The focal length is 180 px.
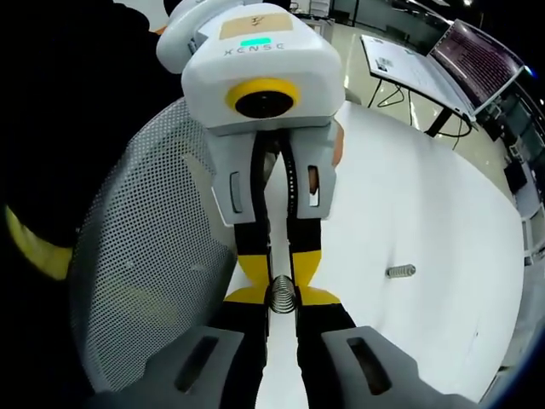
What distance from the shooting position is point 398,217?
0.823 feet

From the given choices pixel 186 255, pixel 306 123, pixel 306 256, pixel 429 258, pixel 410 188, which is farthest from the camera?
pixel 410 188

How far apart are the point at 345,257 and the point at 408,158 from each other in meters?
0.257

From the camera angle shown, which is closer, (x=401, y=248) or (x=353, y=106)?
(x=401, y=248)

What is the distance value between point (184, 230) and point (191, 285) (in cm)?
7.7

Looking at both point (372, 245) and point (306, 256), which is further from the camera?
point (372, 245)

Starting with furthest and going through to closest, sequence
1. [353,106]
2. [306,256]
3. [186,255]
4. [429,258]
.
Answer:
[353,106] > [429,258] > [186,255] > [306,256]

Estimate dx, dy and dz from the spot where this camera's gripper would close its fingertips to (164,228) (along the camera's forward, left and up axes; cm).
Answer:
(3.3, 12.2, 4.0)

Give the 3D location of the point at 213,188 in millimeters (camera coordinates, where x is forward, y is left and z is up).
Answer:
(115, 44, 13)

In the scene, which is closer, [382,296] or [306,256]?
[306,256]

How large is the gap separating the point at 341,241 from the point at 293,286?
5.79 inches

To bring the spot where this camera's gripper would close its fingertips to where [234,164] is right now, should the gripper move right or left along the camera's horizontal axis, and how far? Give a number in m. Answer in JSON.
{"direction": "left", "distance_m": 0.032}

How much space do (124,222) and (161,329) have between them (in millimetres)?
138

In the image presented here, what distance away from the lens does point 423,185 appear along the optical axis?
27.3 centimetres

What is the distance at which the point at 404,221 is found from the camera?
248 millimetres

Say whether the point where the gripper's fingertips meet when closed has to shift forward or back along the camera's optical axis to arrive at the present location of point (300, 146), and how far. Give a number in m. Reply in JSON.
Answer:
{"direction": "back", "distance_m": 0.018}

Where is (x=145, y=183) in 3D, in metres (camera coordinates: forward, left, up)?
(0.134, 0.125, 0.023)

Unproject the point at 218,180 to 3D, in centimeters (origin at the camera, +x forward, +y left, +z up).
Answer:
(11.4, 4.0, 1.8)

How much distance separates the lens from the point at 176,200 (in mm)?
165

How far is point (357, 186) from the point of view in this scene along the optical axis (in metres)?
0.274

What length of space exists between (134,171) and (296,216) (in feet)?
0.483

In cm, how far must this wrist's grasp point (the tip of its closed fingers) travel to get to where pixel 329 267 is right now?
12.3

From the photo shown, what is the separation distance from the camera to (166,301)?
161mm

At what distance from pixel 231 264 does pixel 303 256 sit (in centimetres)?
17.7

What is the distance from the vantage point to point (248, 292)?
0.095 metres

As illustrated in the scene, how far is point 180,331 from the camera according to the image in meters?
0.171

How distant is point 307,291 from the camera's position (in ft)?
0.324
